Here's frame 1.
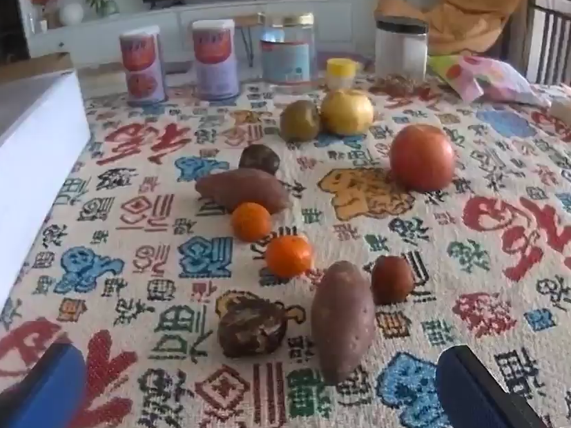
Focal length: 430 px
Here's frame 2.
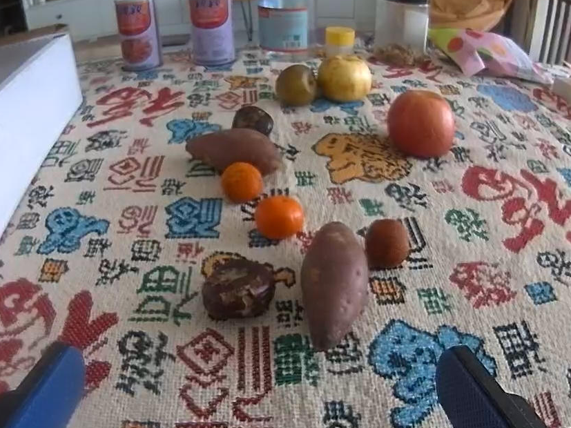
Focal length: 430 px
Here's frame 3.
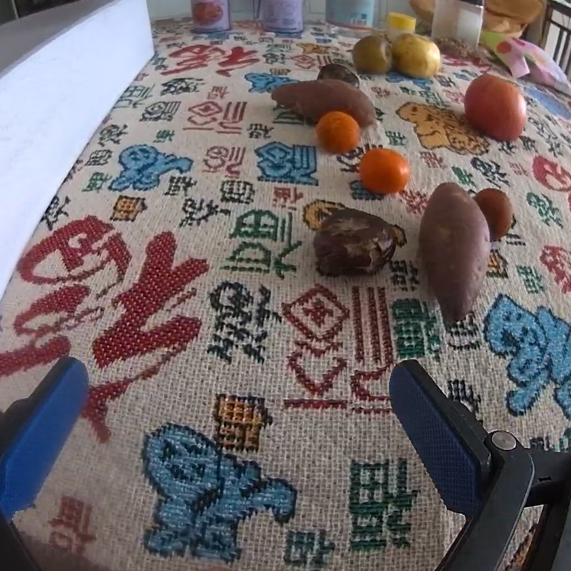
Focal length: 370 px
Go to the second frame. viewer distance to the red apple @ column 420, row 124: 34.6 cm.
